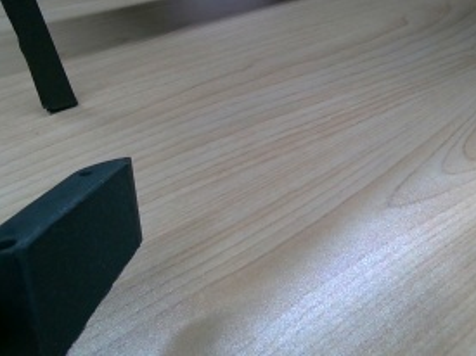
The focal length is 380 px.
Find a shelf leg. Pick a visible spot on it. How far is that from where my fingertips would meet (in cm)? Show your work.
Where the fingertips would meet: at (314, 173), depth ≈ 11.4 cm
Shelf leg: at (32, 37), depth ≈ 25.4 cm
Forward = object depth - fingertip depth = 25.4 - 11.4 = 14.0 cm
Right of the fingertips ≈ -18.0 cm
Down from the fingertips ≈ -8.4 cm
Total distance = sqrt(forward^2 + right^2 + down^2) = sqrt(14.0^2 + (-18.0)^2 + (-8.4)^2) = 24.3 cm
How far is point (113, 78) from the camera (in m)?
0.326
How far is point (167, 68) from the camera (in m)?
0.339
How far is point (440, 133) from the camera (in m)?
0.254
